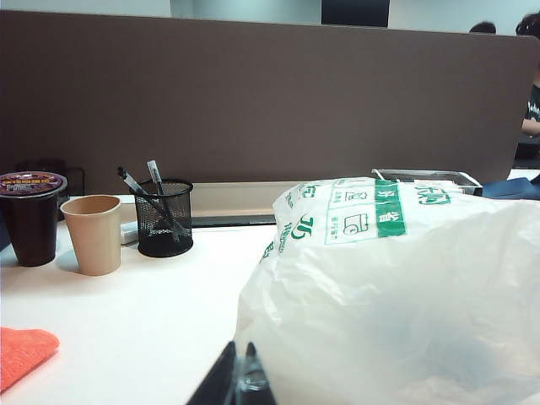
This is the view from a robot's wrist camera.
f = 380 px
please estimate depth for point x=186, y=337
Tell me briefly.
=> In this image, the depth of point x=186, y=337 is roughly 40.8 centimetres.
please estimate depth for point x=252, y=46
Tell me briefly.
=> The range from the camera to point x=252, y=46 is 69.6 centimetres.
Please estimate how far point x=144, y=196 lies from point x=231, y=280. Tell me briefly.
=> The actual distance between point x=144, y=196 and point x=231, y=280 is close to 17.5 centimetres.
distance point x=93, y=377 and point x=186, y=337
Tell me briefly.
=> Straight-line distance, point x=93, y=377 to point x=186, y=337: 9.2 centimetres.
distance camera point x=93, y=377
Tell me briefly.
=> Relative to the camera, point x=93, y=377 sits at a depth of 35.4 centimetres.
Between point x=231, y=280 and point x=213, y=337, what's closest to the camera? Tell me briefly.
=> Weighing point x=231, y=280 against point x=213, y=337 for camera distance, the nearer is point x=213, y=337.
